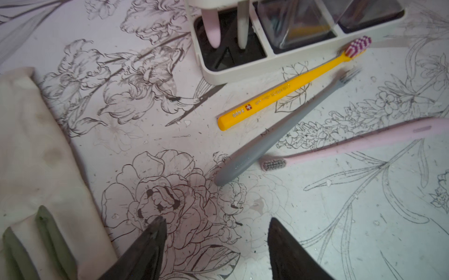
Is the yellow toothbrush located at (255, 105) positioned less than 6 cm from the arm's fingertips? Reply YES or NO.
NO
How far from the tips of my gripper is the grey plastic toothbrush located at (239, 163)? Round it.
About 6 cm.
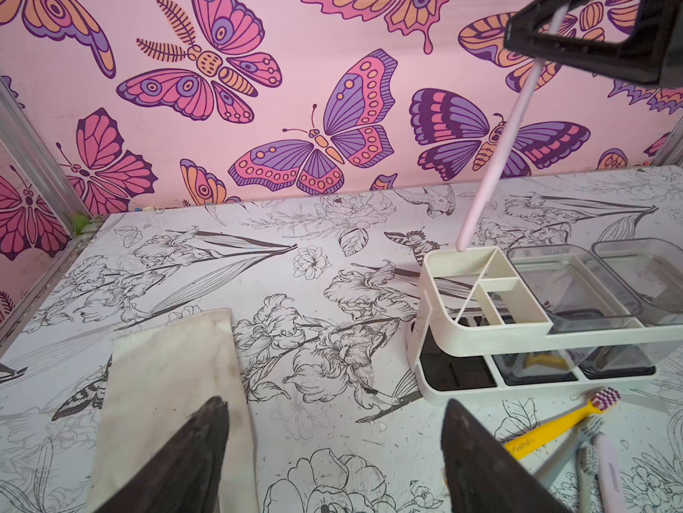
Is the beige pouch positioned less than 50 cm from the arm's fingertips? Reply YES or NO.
YES
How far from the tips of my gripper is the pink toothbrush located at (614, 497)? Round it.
About 27 cm.
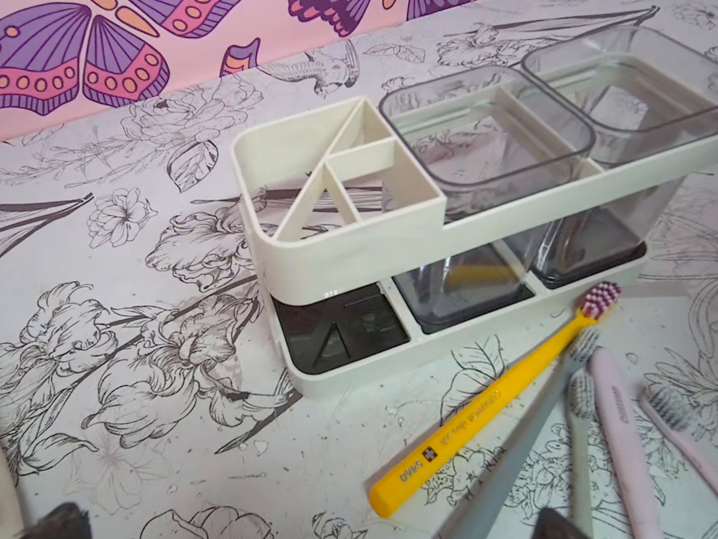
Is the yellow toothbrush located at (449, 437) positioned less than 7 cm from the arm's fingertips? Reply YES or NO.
NO
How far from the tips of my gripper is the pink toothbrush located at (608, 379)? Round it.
About 21 cm.
